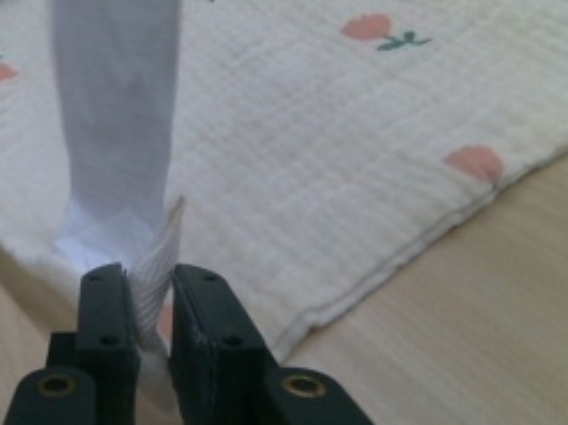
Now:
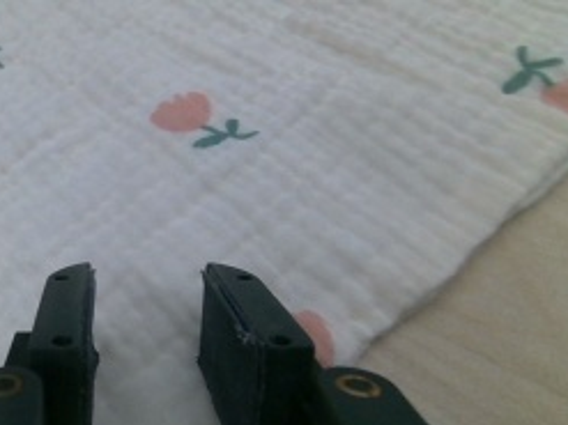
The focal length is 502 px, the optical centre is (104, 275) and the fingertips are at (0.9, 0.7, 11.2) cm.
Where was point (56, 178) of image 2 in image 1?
[266, 70]
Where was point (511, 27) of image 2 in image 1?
out of view
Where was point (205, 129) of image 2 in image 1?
[387, 38]
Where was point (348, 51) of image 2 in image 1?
out of view
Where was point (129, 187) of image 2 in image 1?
[325, 77]
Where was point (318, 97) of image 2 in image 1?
[484, 14]
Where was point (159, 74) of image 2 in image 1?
[346, 2]
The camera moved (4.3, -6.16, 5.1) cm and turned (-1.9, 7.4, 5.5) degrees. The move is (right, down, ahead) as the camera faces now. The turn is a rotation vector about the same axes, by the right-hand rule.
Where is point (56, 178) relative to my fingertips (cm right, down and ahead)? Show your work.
In image 1: (266, 70)
Lens distortion: small
Corrected for the turn = (266, 70) rotated by (1.9, -7.4, -5.5) degrees = (178, 45)
Shift in y = 45 − 178 = -133 px
Pixels from centre = 45 − 275 = -230 px
Depth = (focal length × move down − pixels from centre × move ahead) ÷ shift = (502 × (-6.16) − (-230) × 5.1) ÷ (-133) = (-3092.32 − (-1173)) ÷ (-133) = -1919.32 ÷ (-133) = 14.4 cm
Right of the camera = (x − centre x) × depth ÷ focal length = (56 − 104) × 14.4 ÷ 502 = -1.4 cm
Down from the camera = (y − centre y) × depth ÷ focal length = (178 − 275) × 14.4 ÷ 502 = -2.8 cm
From the fingertips = (right, down, depth) − fingertips = (-1.4, -2.8, 14.4) − (0.9, 0.7, 11.2) = (-2.3, -3.5, 3.2) cm
Between the fingers? no
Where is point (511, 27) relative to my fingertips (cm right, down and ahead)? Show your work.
In image 1: out of view, so can't triangulate
Depth by eye ≈ 14.0 cm
Right of the camera ≈ 11.5 cm
Down from the camera ≈ -7.0 cm
From the fingertips = (right, down, depth) − fingertips = (11.5, -7.0, 14.0) − (0.9, 0.7, 11.2) = (10.6, -7.7, 2.8) cm
Between the fingers? no
